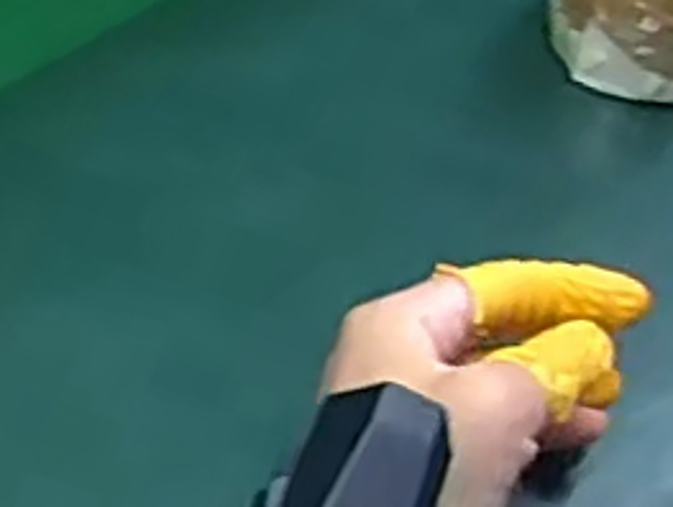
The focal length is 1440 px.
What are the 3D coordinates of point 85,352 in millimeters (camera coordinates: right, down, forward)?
(-80, 32, 459)

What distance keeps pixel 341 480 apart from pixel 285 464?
0.125m

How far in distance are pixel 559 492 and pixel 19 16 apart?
282mm

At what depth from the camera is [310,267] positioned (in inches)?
19.56

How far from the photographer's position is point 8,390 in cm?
44.5

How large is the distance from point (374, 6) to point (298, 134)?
0.268ft

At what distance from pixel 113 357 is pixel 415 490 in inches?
6.61

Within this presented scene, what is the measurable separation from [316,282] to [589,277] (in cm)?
10.4

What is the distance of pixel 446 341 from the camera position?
401mm

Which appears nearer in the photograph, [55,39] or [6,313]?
[6,313]

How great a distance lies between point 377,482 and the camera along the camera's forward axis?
31.7cm

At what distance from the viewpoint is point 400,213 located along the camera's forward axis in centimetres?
52.1

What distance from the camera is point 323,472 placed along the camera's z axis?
0.321 m

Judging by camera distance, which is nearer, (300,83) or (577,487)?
(577,487)

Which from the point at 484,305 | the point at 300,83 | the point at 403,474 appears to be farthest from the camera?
the point at 300,83

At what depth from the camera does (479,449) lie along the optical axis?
1.199ft

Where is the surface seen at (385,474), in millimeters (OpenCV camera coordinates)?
(11, 48, 318)

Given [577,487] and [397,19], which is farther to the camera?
[397,19]

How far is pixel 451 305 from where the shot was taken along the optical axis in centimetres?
40.7

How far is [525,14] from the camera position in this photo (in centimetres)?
60.4

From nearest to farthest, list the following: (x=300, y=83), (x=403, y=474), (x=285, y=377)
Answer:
1. (x=403, y=474)
2. (x=285, y=377)
3. (x=300, y=83)

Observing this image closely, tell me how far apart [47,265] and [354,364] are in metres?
0.133

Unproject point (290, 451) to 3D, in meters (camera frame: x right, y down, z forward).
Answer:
(-0.014, 0.060, 0.441)
